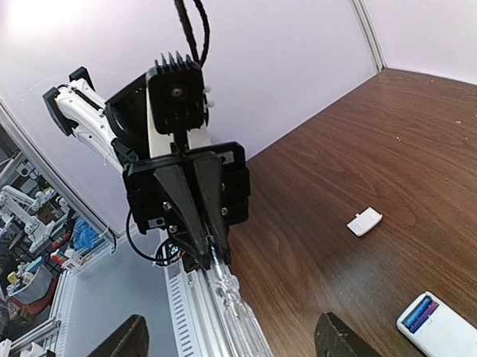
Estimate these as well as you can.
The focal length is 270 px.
the purple battery left/right of gripper: Right
the purple battery offset above or below gripper aim (wrist camera): 122 mm down
